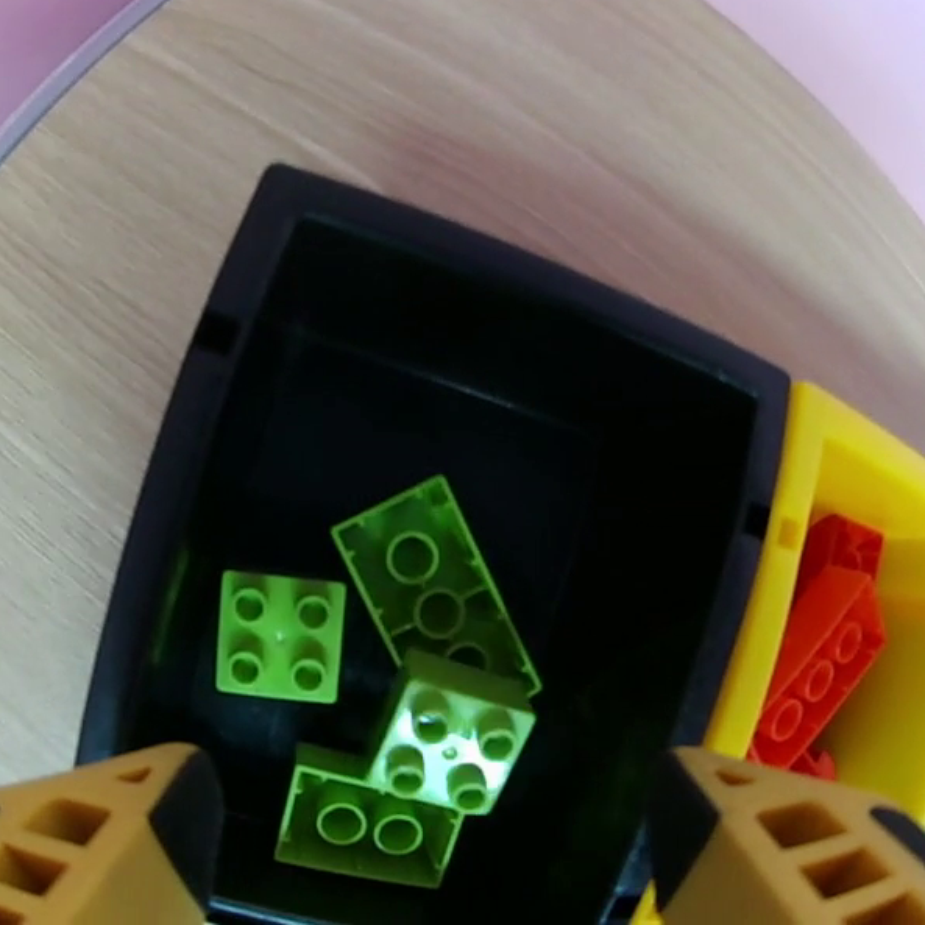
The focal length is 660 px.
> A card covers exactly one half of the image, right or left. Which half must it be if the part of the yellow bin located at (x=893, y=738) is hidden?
Right.
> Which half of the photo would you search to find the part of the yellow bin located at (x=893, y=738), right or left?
Right.
